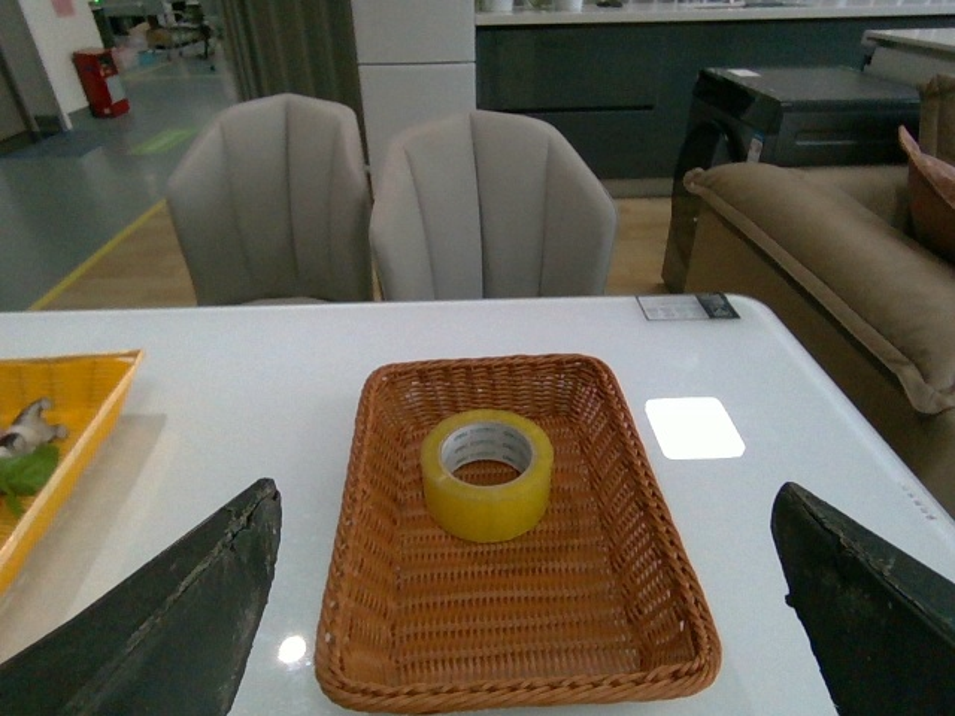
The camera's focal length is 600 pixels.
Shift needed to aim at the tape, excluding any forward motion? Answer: Left by 0.7 centimetres / down by 26.5 centimetres
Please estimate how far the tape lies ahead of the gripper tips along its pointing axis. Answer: 26.9 centimetres
